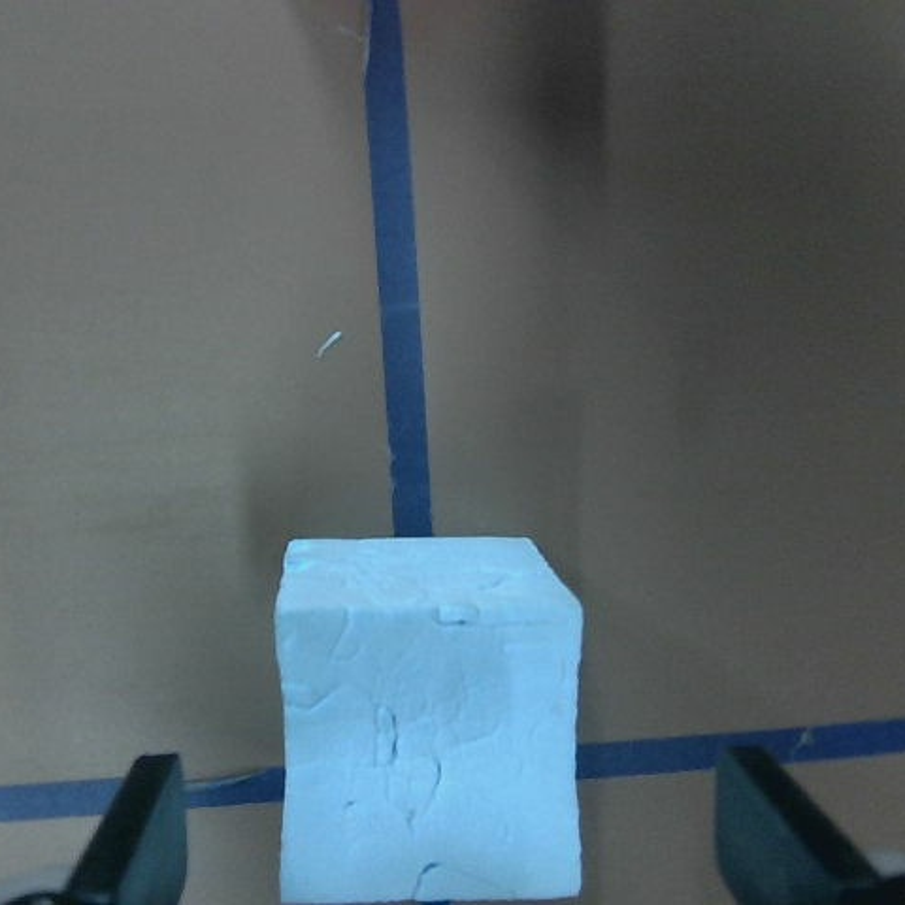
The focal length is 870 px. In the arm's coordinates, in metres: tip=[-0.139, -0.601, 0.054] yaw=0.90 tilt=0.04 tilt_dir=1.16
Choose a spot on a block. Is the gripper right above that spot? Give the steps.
Block: pixel (428, 651)
Where the gripper would land: (441, 759)
Error right in the picture ≈ -0.003 m
Error up in the picture ≈ 0.021 m
Picture right, in the arm's axes = (cos(yaw), sin(yaw)) = (cos(0.90), sin(0.90)) = (0.622, 0.783)
Picture up, in the arm's axes = (-sin(yaw), cos(yaw)) = (-0.783, 0.622)
Move = error right × picture right + error up × picture up = -0.003 × (0.622, 0.783) + 0.021 × (-0.783, 0.622) = (-0.018, 0.011) m
Goal = tip + move = (-0.139, -0.601) + (-0.018, 0.011) = (-0.157, -0.590) m
Distance to move = √((-0.018)² + 0.011²) = 0.021 m
Lined up (within 0.02 m)? 0.021 ≥ 0.02, so no
